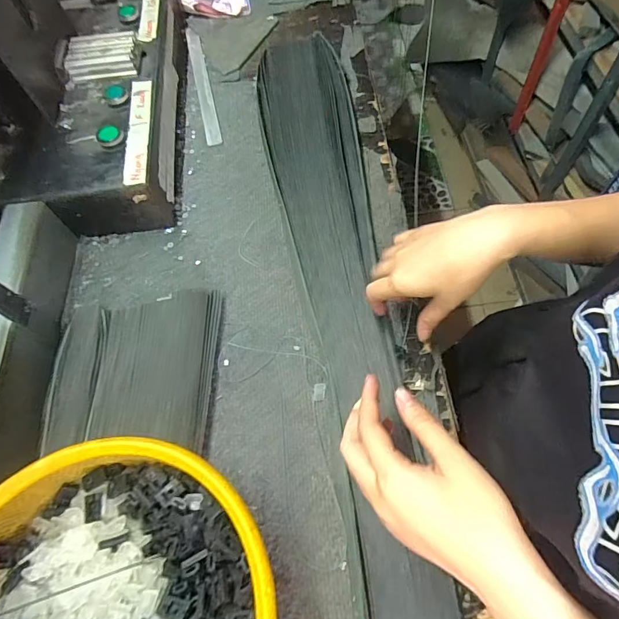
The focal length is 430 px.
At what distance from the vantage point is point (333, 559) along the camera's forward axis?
0.377 m

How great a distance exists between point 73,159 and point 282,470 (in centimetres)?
41.3

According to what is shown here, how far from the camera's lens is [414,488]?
0.271 m

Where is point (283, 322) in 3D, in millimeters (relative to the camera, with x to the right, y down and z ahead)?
(-28, 13, 470)

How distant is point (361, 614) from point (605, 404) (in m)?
0.250

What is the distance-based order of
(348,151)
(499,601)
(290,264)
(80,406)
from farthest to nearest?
(348,151) → (290,264) → (80,406) → (499,601)

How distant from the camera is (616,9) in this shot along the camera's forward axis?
31.66 inches

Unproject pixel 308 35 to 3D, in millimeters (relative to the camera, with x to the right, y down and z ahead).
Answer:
(-2, -457, 680)

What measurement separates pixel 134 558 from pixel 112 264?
31.8 centimetres

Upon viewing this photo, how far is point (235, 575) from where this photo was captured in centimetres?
31.7

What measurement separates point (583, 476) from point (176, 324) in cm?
37.9

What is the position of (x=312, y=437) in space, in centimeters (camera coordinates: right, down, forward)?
(0.4, 12.1, 42.0)

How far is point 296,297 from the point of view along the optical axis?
48.5 centimetres

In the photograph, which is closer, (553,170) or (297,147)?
(297,147)

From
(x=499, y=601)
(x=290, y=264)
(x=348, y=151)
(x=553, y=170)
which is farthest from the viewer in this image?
(x=553, y=170)

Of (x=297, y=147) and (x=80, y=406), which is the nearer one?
(x=80, y=406)

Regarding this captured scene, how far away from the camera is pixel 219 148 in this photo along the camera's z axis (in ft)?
1.960

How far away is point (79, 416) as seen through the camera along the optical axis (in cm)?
42.0

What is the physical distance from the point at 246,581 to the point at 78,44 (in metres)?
0.635

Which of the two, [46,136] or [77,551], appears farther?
[46,136]

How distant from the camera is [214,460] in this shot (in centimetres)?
41.9

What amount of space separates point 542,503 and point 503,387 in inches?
5.12

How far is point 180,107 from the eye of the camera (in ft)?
2.090
